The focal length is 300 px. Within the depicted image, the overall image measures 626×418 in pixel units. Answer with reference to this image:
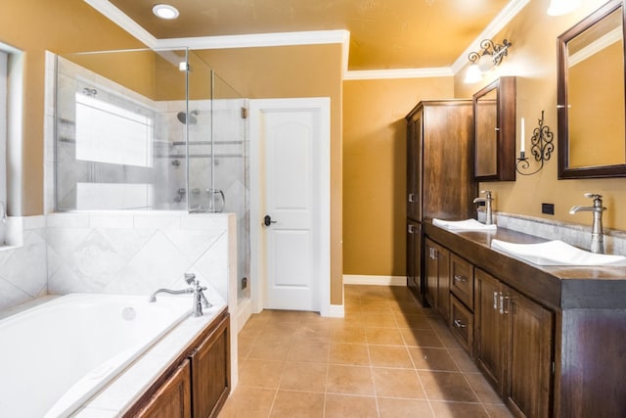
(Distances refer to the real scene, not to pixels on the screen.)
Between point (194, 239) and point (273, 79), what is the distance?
1.84m

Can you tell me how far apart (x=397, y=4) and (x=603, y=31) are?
1.34 metres

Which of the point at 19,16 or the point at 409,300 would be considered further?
the point at 409,300

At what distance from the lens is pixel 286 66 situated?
2895mm

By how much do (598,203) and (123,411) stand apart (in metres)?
2.18

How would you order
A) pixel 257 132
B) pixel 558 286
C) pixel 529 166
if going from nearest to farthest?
1. pixel 558 286
2. pixel 529 166
3. pixel 257 132

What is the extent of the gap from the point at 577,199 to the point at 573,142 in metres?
0.33

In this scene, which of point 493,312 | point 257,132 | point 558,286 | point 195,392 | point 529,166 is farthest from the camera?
point 257,132

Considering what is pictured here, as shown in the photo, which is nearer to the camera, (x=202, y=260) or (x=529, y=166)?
(x=202, y=260)

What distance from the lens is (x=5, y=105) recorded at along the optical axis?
1763 mm

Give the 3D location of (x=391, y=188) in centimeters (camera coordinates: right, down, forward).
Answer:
(98, -26, 376)

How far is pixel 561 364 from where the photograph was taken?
45.5 inches

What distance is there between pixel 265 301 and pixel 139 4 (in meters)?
2.80

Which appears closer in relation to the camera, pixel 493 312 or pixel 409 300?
pixel 493 312

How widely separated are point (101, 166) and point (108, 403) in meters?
1.92

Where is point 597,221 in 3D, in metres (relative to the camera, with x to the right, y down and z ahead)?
(1.42, 0.06, 1.51)

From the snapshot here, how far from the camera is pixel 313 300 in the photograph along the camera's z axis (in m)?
3.05

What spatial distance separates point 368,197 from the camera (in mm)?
3803

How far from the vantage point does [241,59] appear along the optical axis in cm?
296

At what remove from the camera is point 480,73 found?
273 cm

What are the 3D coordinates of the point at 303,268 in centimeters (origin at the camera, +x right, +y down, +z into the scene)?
(-9, 60, 305)

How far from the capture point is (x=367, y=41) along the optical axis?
2924 mm

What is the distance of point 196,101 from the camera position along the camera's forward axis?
2.40 metres
